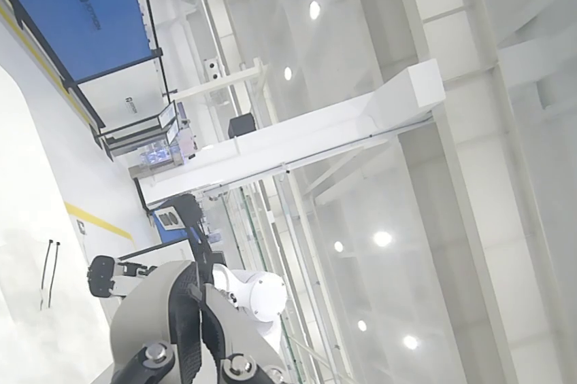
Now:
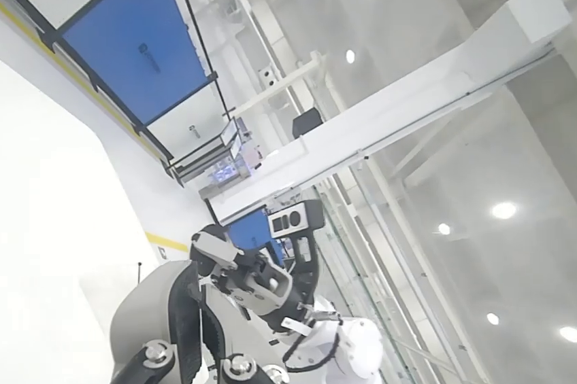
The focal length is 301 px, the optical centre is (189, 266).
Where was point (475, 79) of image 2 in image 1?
[377, 125]
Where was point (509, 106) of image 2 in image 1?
[395, 152]
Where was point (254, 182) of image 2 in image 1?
[186, 171]
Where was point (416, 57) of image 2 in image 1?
[338, 91]
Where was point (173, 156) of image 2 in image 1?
[105, 125]
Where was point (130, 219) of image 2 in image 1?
[52, 191]
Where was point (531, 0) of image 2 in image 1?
[423, 71]
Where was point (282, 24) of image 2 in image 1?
[235, 23]
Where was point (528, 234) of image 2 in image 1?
[391, 257]
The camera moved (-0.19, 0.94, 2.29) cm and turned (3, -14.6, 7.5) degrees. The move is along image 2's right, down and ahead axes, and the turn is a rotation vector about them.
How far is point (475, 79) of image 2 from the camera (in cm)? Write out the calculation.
Same point in image 1: (377, 125)
Lens distortion: small
Corrected for the turn = (377, 125) rotated by (-3, 14.6, -7.5) degrees = (473, 83)
Disparity in y = 83 - 79 = 4 px, too small to triangulate
Depth by eye: about 221.6 cm
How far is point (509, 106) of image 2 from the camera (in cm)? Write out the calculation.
Same point in image 1: (395, 152)
Lens distortion: small
Corrected for the turn = (395, 152) rotated by (-3, 14.6, -7.5) degrees = (505, 108)
Disparity in x = 505 - 509 = -4 px, too small to triangulate
Depth by eye: about 242.8 cm
